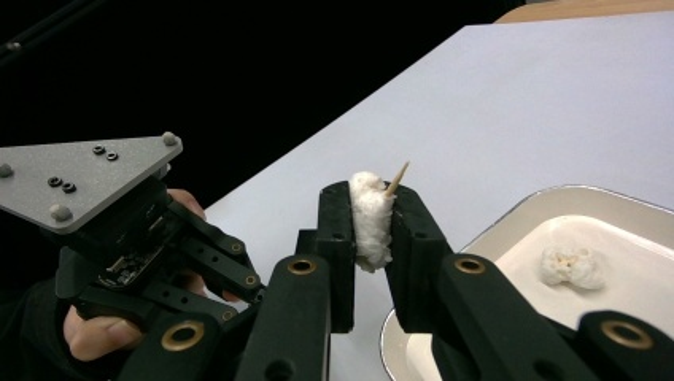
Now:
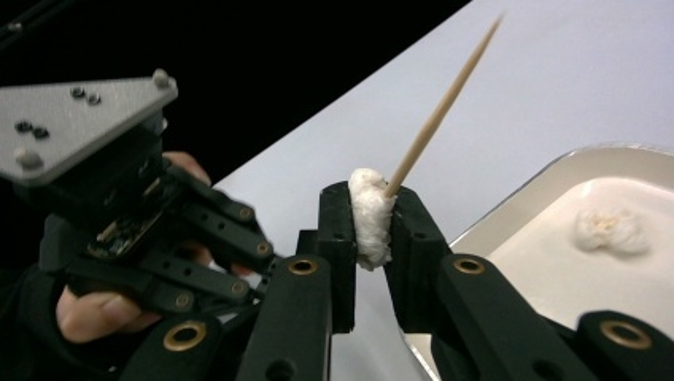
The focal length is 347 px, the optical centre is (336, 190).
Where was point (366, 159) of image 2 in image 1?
hidden
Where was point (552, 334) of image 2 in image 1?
on the gripper
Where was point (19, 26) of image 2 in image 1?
[18, 45]
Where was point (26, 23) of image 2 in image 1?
[23, 42]
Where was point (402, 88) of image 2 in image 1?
[391, 116]
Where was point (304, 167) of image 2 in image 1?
[296, 192]
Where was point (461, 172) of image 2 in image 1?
[443, 203]
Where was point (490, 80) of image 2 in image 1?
[472, 113]
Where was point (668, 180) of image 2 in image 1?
[622, 221]
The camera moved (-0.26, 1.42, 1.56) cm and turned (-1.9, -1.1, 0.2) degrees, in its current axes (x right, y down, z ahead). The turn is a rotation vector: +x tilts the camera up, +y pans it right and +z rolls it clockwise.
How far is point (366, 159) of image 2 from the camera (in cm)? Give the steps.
Same point in image 1: hidden, so can't triangulate
Depth by eye ≈ 32.7 cm
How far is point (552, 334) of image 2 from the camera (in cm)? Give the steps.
Same point in image 1: it moves with the camera, so can't triangulate
Depth by eye ≈ 5.1 cm
